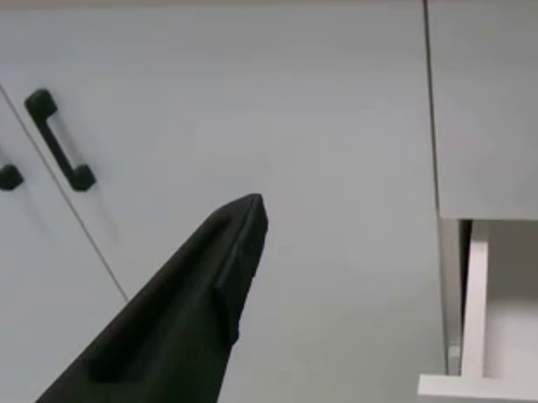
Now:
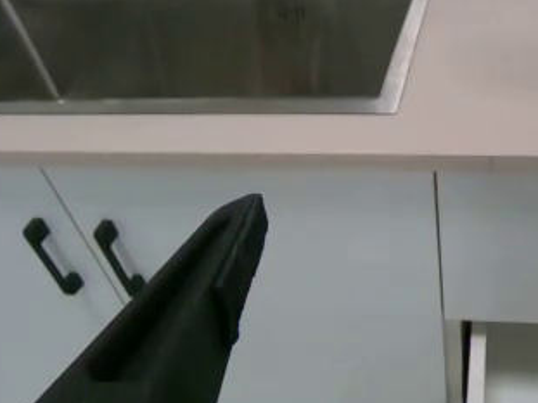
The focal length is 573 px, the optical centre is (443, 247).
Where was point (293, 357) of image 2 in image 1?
[266, 272]
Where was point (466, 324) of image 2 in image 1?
[465, 225]
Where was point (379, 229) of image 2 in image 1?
[361, 88]
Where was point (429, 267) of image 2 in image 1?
[421, 141]
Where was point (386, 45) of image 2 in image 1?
out of view
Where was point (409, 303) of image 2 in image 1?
[398, 194]
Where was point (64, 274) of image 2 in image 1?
out of view
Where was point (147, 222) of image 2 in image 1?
[89, 87]
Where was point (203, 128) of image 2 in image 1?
out of view
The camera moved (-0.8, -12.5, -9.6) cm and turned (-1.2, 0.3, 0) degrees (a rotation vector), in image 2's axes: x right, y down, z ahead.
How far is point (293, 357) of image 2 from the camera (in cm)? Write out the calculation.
Same point in image 1: (266, 272)
Lens distortion: small
Corrected for the turn = (266, 272) rotated by (1.2, -0.3, 0) degrees = (263, 260)
Shift in y = 260 − 357 = -97 px
Pixels from centre = 260 − 247 = 13 px
Depth = (focal length × move down − pixels from centre × move ahead) / shift = (573 × (-12.5) − 13 × (-9.6)) / (-97) = (-7162.5 − (-124.8)) / (-97) = -7037.7 / (-97) = 72.6 cm
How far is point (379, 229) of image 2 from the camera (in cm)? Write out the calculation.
Same point in image 1: (361, 88)
Lens distortion: small
Corrected for the turn = (361, 88) rotated by (1.2, -0.3, 0) degrees = (357, 75)
Shift in y = 75 − 229 = -154 px
Pixels from centre = 75 − 247 = -172 px
Depth = (focal length × move down − pixels from centre × move ahead) / shift = (573 × (-12.5) − (-172) × (-9.6)) / (-154) = (-7162.5 − 1651.2) / (-154) = -8813.7 / (-154) = 57.2 cm
